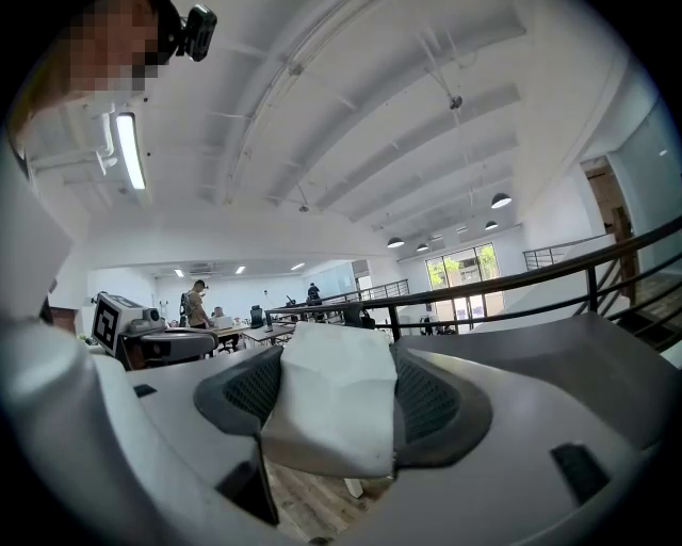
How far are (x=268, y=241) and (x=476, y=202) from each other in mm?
7412

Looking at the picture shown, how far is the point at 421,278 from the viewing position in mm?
7223

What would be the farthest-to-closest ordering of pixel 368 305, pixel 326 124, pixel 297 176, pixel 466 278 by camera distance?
pixel 466 278, pixel 297 176, pixel 326 124, pixel 368 305

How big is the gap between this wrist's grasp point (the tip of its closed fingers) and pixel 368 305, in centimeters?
131.9

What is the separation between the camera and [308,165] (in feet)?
9.402

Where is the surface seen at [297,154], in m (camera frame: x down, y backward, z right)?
(-2.293, -2.664, -0.815)

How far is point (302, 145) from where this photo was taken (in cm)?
248.5

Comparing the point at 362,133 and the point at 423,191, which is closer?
the point at 362,133

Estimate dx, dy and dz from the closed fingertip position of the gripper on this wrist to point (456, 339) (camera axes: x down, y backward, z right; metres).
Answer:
(0.345, -0.690, 0.699)

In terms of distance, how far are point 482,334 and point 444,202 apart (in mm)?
5805

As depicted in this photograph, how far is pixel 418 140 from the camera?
2.626 metres

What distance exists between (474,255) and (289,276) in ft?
28.393

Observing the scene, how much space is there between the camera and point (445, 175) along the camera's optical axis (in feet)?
11.838

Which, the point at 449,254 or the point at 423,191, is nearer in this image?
the point at 423,191

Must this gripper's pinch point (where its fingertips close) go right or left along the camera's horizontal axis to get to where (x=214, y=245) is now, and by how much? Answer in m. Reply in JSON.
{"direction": "left", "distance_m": 2.650}

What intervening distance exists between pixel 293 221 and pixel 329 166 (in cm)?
180.4

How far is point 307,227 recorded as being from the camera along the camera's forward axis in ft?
15.378

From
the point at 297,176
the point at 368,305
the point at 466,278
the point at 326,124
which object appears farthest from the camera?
the point at 466,278

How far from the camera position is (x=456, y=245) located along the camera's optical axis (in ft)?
19.784

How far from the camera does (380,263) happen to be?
704.5 centimetres

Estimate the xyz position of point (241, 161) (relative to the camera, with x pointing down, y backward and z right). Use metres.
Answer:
(-1.871, -2.155, -1.660)

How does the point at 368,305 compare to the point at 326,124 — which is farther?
the point at 326,124

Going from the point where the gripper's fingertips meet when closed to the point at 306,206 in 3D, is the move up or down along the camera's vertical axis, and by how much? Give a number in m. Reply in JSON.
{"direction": "up", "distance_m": 1.459}

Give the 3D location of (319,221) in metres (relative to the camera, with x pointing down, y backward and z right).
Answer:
(-1.648, -5.022, -0.669)

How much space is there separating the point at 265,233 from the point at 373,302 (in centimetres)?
346.4

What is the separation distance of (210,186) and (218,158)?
72.8 centimetres

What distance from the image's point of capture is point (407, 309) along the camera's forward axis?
26.103 feet
